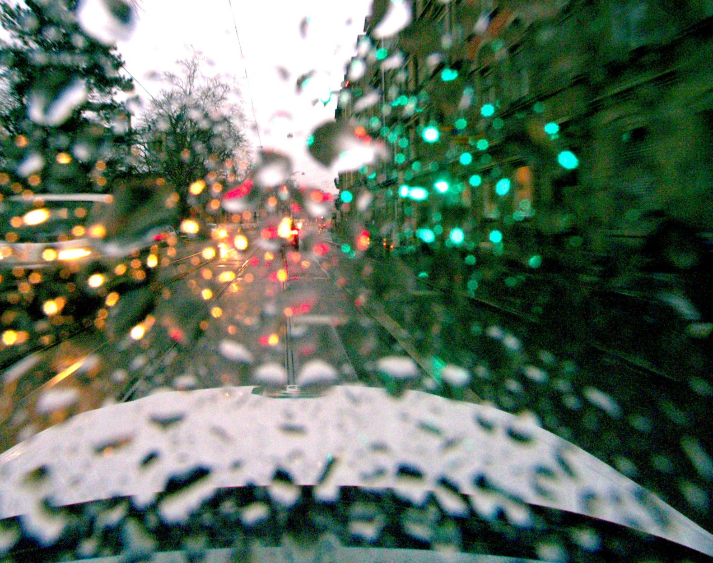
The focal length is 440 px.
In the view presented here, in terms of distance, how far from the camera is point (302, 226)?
23.6 metres

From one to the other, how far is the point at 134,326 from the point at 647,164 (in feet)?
31.5

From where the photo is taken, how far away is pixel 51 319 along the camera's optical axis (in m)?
6.79

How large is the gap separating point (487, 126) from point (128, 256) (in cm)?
978

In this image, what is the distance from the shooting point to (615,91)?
9325 mm

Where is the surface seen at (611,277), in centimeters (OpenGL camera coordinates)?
(497, 17, -991)

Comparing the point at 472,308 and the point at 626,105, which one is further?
the point at 626,105

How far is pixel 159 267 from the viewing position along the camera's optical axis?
432 inches

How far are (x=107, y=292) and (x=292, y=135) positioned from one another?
3066 centimetres

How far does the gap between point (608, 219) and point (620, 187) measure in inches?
26.4

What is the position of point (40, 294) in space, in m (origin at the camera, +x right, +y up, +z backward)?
(-5.33, -0.26, -6.67)

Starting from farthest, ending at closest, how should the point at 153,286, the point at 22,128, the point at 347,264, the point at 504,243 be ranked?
the point at 22,128 → the point at 347,264 → the point at 504,243 → the point at 153,286

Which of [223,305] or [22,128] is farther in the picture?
[22,128]

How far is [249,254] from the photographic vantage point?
2060 centimetres

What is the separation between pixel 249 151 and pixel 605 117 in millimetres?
47900

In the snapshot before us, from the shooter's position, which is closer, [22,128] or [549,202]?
[549,202]

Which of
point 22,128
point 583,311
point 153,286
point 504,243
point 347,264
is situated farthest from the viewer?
point 22,128

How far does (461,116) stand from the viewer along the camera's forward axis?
17.0m

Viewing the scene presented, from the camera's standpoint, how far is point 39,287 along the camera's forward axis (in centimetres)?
659

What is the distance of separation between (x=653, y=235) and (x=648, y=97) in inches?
145

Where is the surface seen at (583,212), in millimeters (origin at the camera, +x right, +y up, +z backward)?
(4913, 1587, -10685)

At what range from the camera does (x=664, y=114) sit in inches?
332

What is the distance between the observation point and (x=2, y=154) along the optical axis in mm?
27613
